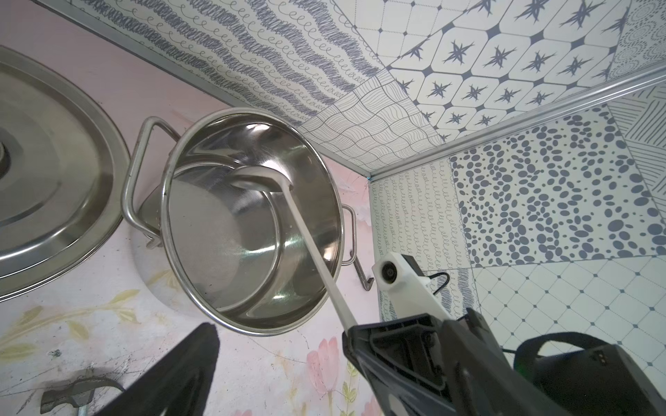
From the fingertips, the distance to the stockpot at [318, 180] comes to 32.3 centimeters.
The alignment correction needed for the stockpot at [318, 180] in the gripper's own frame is 1.7 centimeters to the left and 6.2 centimeters down.
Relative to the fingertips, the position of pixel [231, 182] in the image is higher.
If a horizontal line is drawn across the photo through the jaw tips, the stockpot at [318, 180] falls above it.
